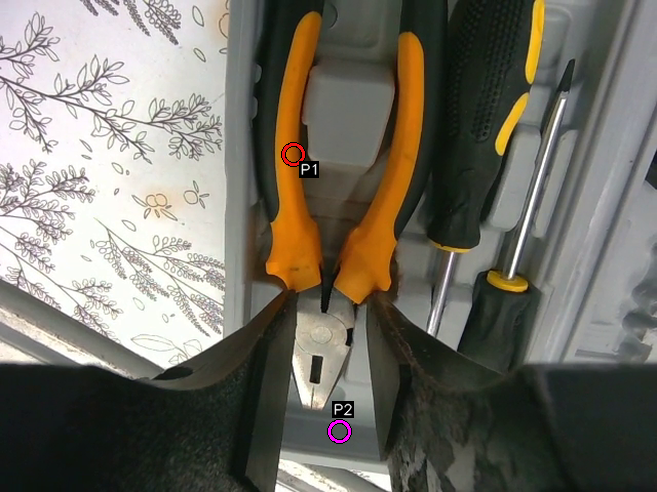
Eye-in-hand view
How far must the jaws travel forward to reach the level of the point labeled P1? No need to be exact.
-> 3 centimeters
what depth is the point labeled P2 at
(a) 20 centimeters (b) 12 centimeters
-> (a) 20 centimeters
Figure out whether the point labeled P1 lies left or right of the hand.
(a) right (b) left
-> (b) left
